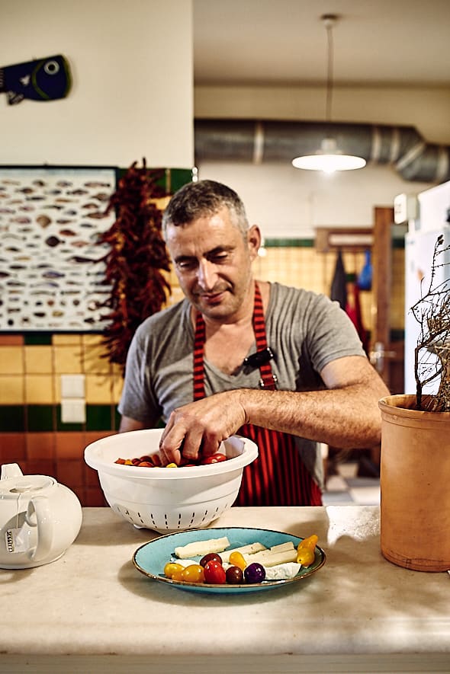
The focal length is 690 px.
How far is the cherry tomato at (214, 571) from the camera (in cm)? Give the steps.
Edge pixels: (214, 560), (214, 585)
Physical size ≈ 4.0 cm
Apparent size = 585 - 560 = 25 px
Distance = focal length × physical size / apparent size = 690 × 4.0 / 25 = 110.4 cm
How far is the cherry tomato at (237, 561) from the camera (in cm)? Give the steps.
Edge pixels: (229, 556), (247, 564)
Physical size ≈ 3.3 cm
Apparent size = √((247 - 229)² + (564 - 556)²) = 20 px
Distance = focal length × physical size / apparent size = 690 × 3.3 / 20 = 113.8 cm
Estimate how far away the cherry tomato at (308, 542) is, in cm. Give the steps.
Edge pixels: (299, 543), (317, 541)
Physical size ≈ 3.3 cm
Apparent size = √((317 - 299)² + (543 - 541)²) = 18 px
Distance = focal length × physical size / apparent size = 690 × 3.3 / 18 = 126.5 cm
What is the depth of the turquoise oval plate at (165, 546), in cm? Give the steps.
Edge pixels: (132, 559), (326, 559)
Physical size ≈ 35.3 cm
Apparent size = 326 - 132 = 194 px
Distance = focal length × physical size / apparent size = 690 × 35.3 / 194 = 125.6 cm
